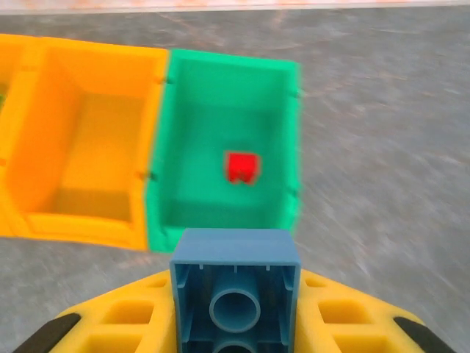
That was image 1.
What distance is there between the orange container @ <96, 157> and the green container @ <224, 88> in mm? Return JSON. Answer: {"result_mm": 156}
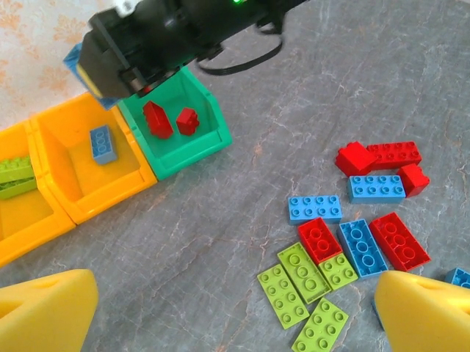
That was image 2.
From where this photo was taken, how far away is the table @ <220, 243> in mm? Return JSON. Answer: {"result_mm": 373}
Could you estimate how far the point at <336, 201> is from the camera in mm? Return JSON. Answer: {"result_mm": 365}
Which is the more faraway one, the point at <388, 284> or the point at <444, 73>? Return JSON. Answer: {"result": "point at <444, 73>"}
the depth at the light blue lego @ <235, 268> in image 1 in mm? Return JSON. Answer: {"result_mm": 78}
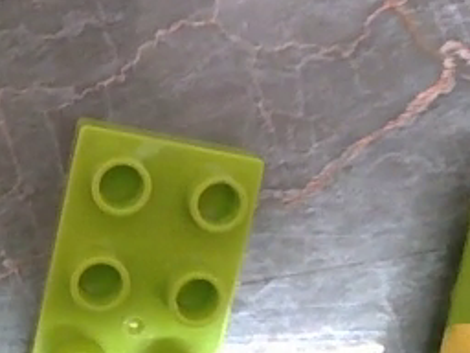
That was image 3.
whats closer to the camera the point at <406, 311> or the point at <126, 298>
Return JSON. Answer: {"result": "point at <126, 298>"}
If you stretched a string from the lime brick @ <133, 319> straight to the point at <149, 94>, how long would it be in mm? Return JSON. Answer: {"result_mm": 38}
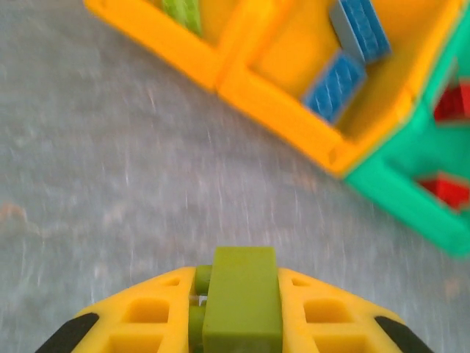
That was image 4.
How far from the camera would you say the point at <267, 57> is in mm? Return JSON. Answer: {"result_mm": 264}
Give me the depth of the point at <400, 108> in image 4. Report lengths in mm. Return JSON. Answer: {"result_mm": 191}
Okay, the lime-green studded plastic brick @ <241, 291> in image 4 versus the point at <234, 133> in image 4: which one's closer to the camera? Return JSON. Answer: {"result": "lime-green studded plastic brick @ <241, 291> in image 4"}
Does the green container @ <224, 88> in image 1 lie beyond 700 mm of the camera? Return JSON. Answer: {"result": false}
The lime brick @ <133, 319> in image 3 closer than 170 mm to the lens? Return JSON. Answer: {"result": true}
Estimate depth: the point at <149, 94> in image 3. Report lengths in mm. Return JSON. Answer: {"result_mm": 125}
